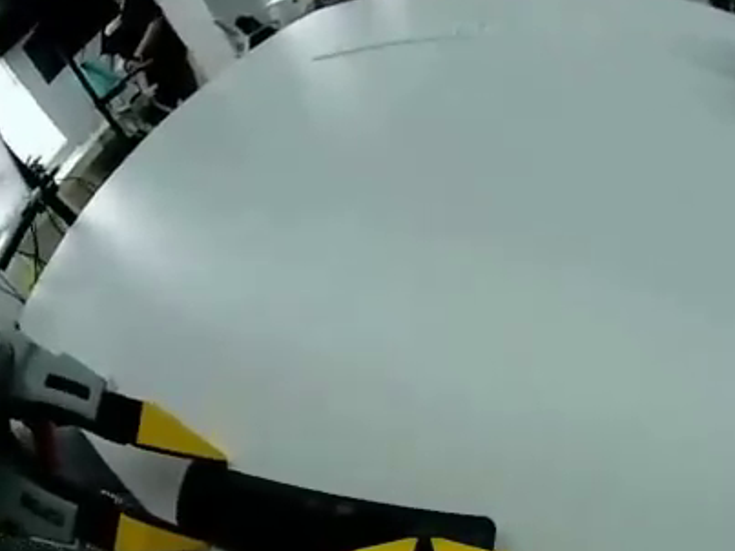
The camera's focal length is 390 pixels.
more distant of the spot at pixel (314, 117) / the spot at pixel (655, 493):
the spot at pixel (314, 117)
more distant of the spot at pixel (146, 126) / the spot at pixel (152, 371):
the spot at pixel (146, 126)
the spot at pixel (258, 385) camera range:
20.3 centimetres
the spot at pixel (329, 305) z distance from camera:
21.8 centimetres
